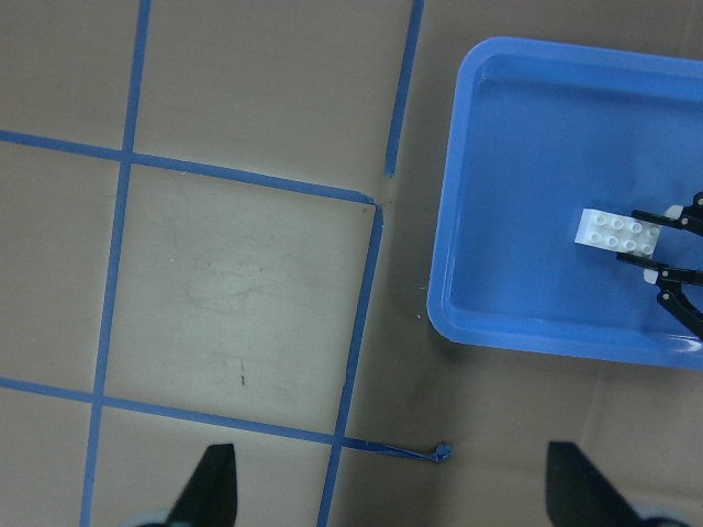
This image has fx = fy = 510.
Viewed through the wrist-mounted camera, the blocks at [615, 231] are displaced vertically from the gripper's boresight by 0.057 m up.
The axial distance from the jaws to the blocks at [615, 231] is 0.301 m.
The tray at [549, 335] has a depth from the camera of 0.467 m.
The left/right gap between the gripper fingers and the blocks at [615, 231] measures 0.221 m to the right.
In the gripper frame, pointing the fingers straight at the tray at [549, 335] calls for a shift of 0.167 m to the right and 0.039 m down.
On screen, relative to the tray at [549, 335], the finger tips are lower.
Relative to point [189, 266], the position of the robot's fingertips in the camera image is lower.
